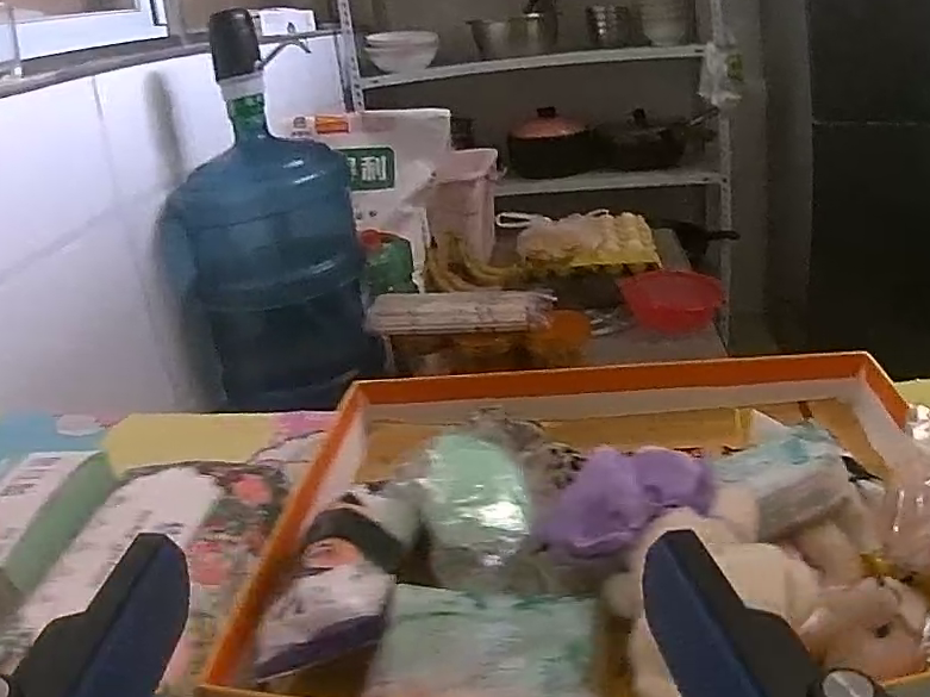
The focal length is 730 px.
**If I nudge the mint green pouch away from the cream plush toy, which way does it travel in the photo, right or left?**
left

**If the mint green pouch had been mistakenly moved to exactly where the cream plush toy is, which way would it need to go back in the image, left or right?**
left

**Was the camera aimed too far left to have the purple plush centred?**
yes

